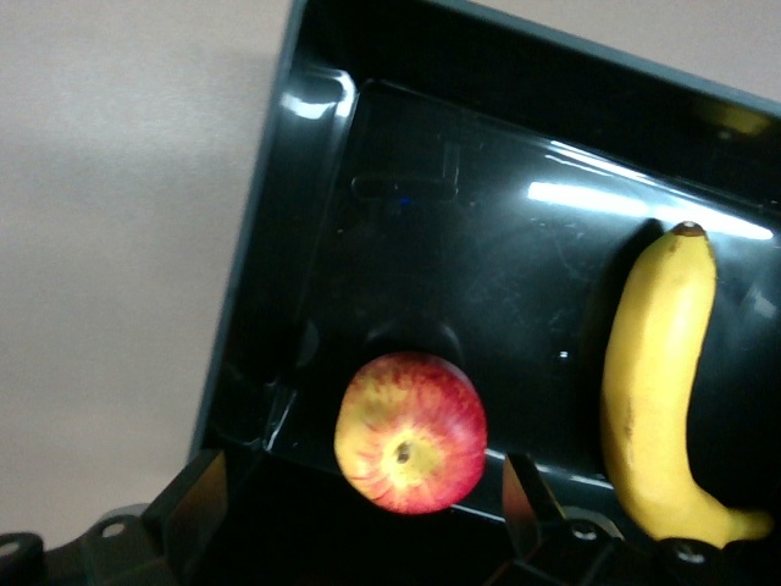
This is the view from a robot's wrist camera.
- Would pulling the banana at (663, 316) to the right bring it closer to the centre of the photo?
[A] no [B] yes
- A
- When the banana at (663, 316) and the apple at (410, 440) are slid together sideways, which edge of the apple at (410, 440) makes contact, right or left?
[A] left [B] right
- B
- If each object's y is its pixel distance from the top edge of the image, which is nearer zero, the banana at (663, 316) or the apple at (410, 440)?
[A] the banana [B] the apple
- A
